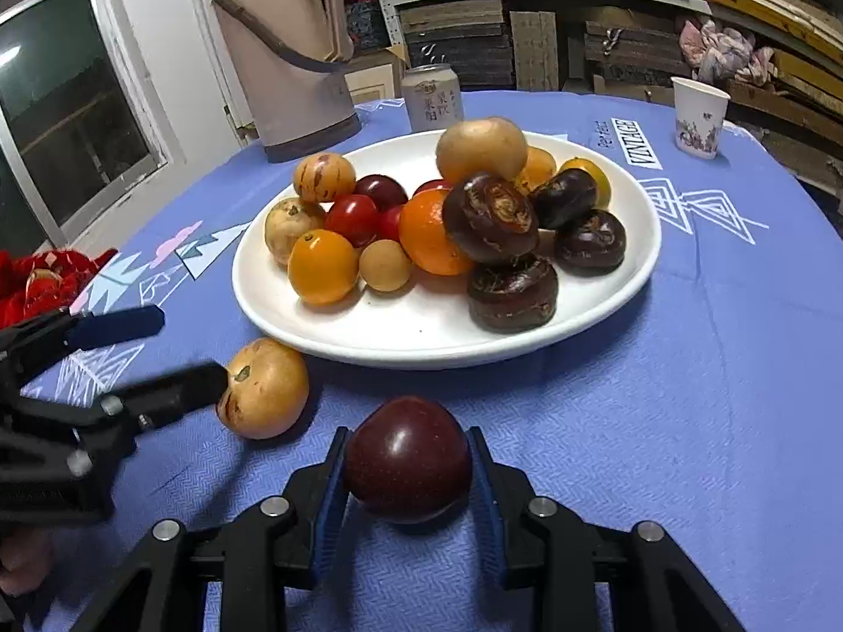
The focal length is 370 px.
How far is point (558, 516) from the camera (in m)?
0.071
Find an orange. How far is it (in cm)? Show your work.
Pixel: (424, 239)
Edge pixels: (416, 194), (444, 275)
Size in the image = sqrt((444 - 416)**2 + (275 - 194)**2) = 86 px
True size ~ 4.1 cm
Distance = focal length * true size / size in the image = 370 * 4.1 / 86 = 17.6 cm
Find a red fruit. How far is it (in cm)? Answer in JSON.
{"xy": [354, 217], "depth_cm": 18.9}
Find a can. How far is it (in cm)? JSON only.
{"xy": [430, 88], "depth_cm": 31.9}
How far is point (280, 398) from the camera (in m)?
0.139
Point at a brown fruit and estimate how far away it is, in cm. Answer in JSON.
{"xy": [268, 386], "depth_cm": 13.7}
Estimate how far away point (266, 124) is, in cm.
43.2
